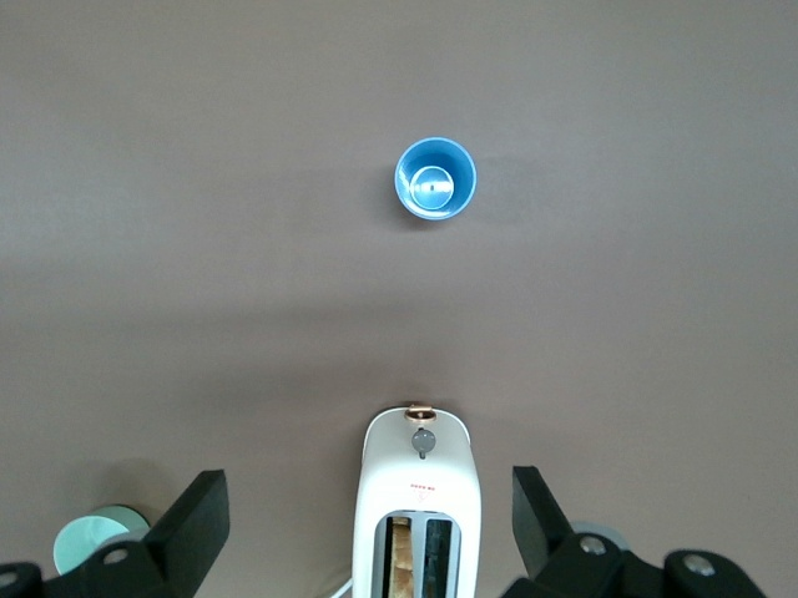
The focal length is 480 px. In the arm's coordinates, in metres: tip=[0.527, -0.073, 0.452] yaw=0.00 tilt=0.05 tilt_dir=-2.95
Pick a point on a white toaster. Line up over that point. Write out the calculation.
White toaster: at (418, 511)
Going straight down, the gripper lands at: (408, 302)
Offset right in the picture ≈ 0.013 m
Offset up in the picture ≈ -0.193 m
Picture right, in the arm's axes = (cos(yaw), sin(yaw)) = (cos(0.00), sin(0.00)) = (1.000, 0.000)
Picture up, in the arm's axes = (-sin(yaw), cos(yaw)) = (0.000, 1.000)
Move = offset right × picture right + offset up × picture up = 0.013 × (1.000, 0.000) + (-0.193) × (0.000, 1.000) = (0.013, -0.193) m
New position = tip + move = (0.527, -0.073) + (0.013, -0.193) = (0.540, -0.266) m
Length of the move = √(0.013² + (-0.193)²) = 0.193 m
Already lined up (within 0.02 m)? 0.193 ≥ 0.02, so no
